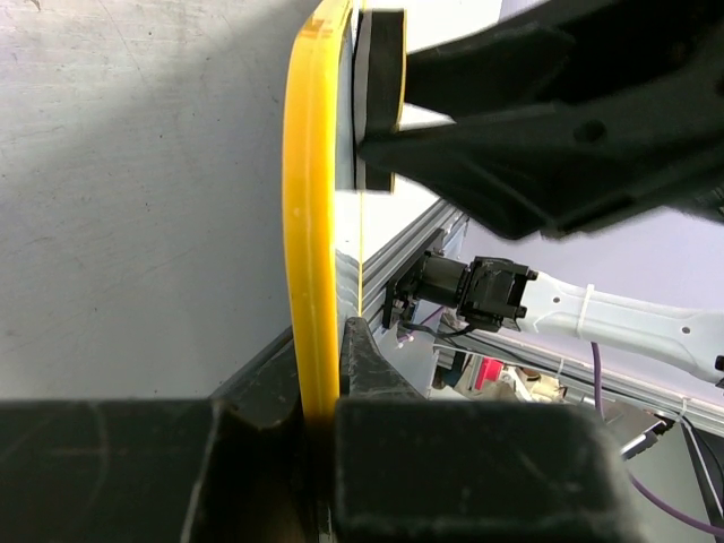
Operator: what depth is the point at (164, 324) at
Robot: It's about 20.6 centimeters away.
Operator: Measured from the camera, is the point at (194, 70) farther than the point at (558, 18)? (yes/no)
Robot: yes
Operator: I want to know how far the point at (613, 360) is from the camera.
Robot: Somewhere near 82.3 centimeters.
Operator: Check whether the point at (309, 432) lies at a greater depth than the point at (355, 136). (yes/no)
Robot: no
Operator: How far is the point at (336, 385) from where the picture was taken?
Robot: It's 7.4 centimeters away.
